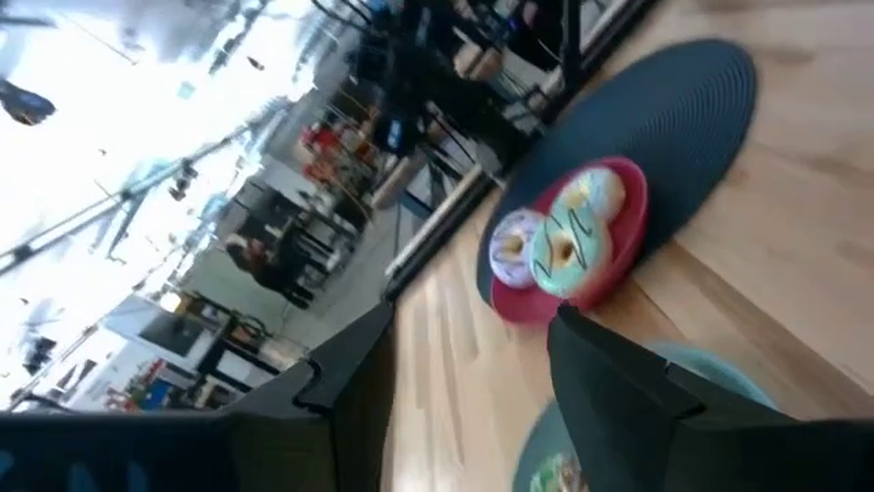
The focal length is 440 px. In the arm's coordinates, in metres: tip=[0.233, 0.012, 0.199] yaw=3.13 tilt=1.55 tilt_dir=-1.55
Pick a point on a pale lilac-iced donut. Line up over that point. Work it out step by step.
Pale lilac-iced donut: pixel (516, 226)
Spot straight below the gripper: below the picture
Offset right in the picture ≈ -0.034 m
Offset up in the picture ≈ 0.371 m
Picture right, in the arm's axes = (cos(yaw), sin(yaw)) = (cos(3.13), sin(3.13)) = (-1.000, 0.012)
Picture up, in the arm's axes = (-sin(yaw), cos(yaw)) = (-0.012, -1.000)
Move = offset right * picture right + offset up * picture up = -0.034 * (-1.000, 0.012) + 0.371 * (-0.012, -1.000) = (0.030, -0.371) m
Target = tip + move = (0.233, 0.012) + (0.030, -0.371) = (0.263, -0.359) m
Distance to move = sqrt(0.030^2 + (-0.371)^2) = 0.372 m
Lined up to begin with (within 0.02 m)? 0.372 >= 0.02, so no
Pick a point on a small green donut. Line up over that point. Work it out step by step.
Small green donut: pixel (571, 245)
Spot straight below the gripper: below the picture
Offset right in the picture ≈ -0.003 m
Offset up in the picture ≈ 0.283 m
Picture right, in the arm's axes = (cos(yaw), sin(yaw)) = (cos(3.13), sin(3.13)) = (-1.000, 0.012)
Picture up, in the arm's axes = (-sin(yaw), cos(yaw)) = (-0.012, -1.000)
Move = offset right * picture right + offset up * picture up = -0.003 * (-1.000, 0.012) + 0.283 * (-0.012, -1.000) = (0.000, -0.283) m
Target = tip + move = (0.233, 0.012) + (0.000, -0.283) = (0.233, -0.271) m
Distance to move = sqrt(0.000^2 + (-0.283)^2) = 0.283 m
Lined up to begin with (within 0.02 m)? 0.283 >= 0.02, so no
